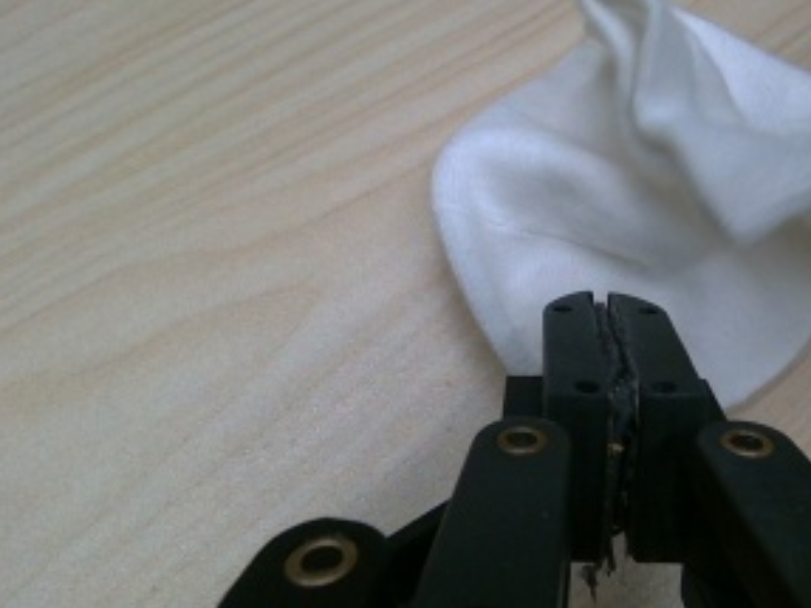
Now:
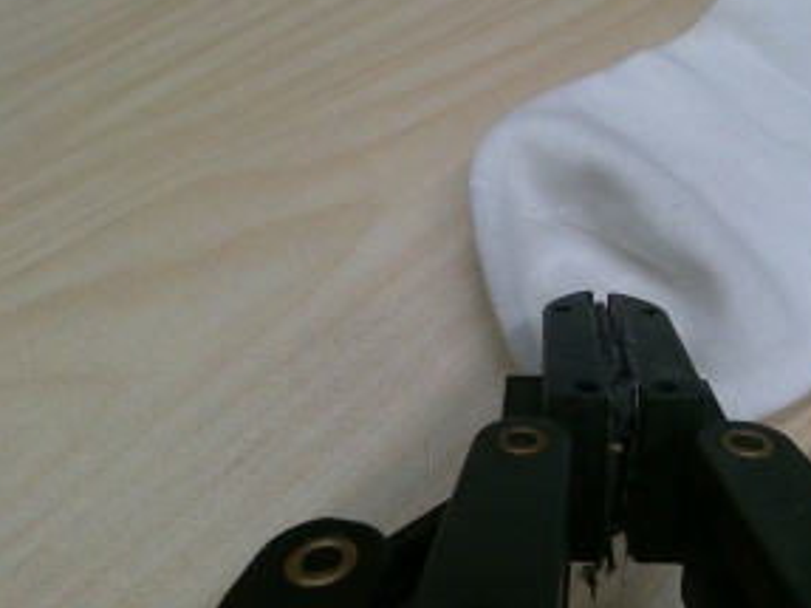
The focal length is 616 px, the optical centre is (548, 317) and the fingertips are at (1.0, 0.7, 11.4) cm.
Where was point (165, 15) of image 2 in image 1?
[97, 81]
